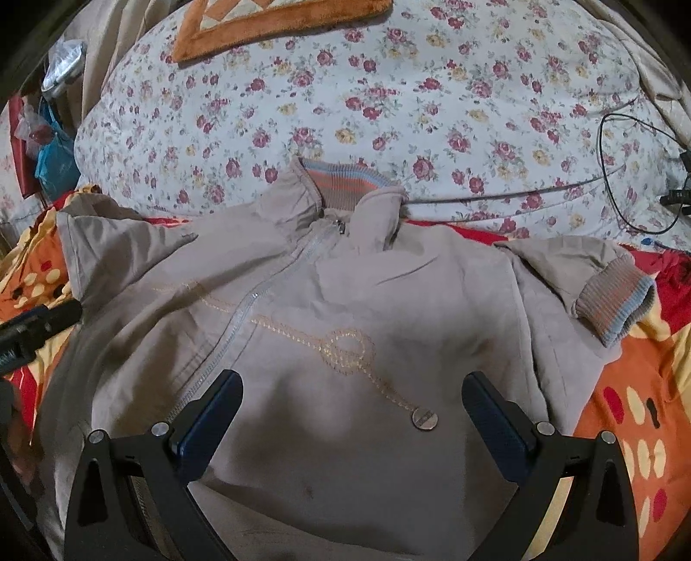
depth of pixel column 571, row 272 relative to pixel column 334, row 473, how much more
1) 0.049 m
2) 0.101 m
1) 0.049 m
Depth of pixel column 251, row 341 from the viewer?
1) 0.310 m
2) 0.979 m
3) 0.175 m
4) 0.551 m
3) 0.175 m
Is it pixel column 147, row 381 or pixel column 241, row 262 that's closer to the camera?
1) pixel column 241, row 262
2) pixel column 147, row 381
2) pixel column 147, row 381
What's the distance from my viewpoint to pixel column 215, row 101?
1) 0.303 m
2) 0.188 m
1) 0.303 m
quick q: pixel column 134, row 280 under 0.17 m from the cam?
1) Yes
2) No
2) No
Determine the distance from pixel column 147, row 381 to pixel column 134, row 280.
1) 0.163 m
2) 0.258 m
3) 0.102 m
1) 0.163 m
